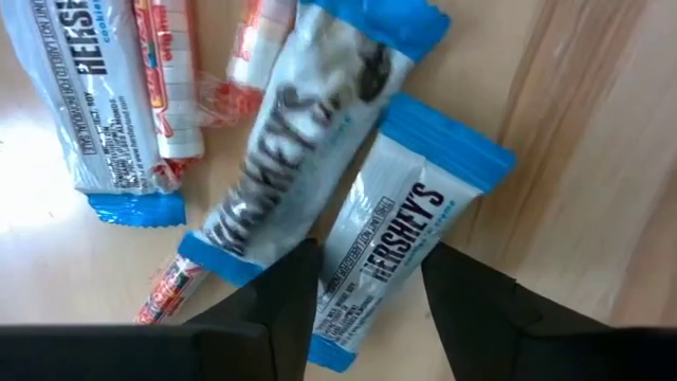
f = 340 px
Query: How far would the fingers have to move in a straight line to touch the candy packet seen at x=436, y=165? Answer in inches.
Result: 1.7
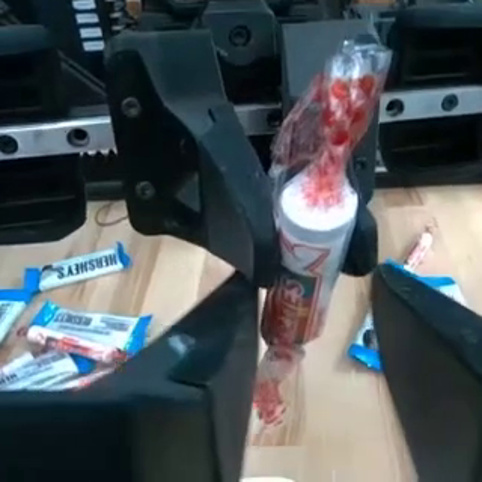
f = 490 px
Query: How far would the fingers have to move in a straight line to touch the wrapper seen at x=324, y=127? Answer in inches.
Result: 1.7
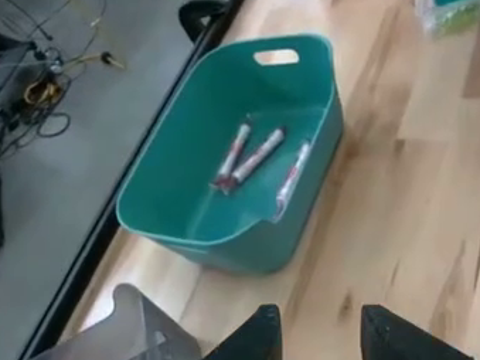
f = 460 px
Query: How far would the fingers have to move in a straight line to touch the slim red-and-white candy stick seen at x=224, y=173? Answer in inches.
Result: 13.7
